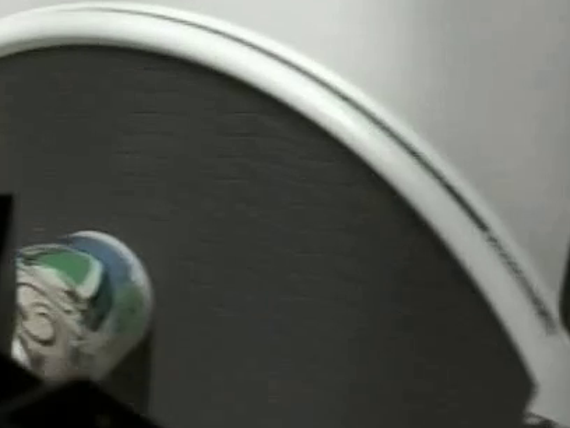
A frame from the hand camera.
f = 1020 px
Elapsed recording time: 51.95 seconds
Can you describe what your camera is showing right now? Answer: A large dark grey surface fills much of the view, bordered by a curved white rim with a pale grey area beyond it. A rounded, colourful object sits at the lower left, partly hidden by dark shapes at the edge of the picture.
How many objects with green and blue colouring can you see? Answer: I can see one object with green and blue colouring.
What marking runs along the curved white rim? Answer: A thin dark line
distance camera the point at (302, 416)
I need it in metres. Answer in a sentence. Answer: It's 0.46 m away.
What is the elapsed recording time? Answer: The elapsed recording time is 51.95 seconds.
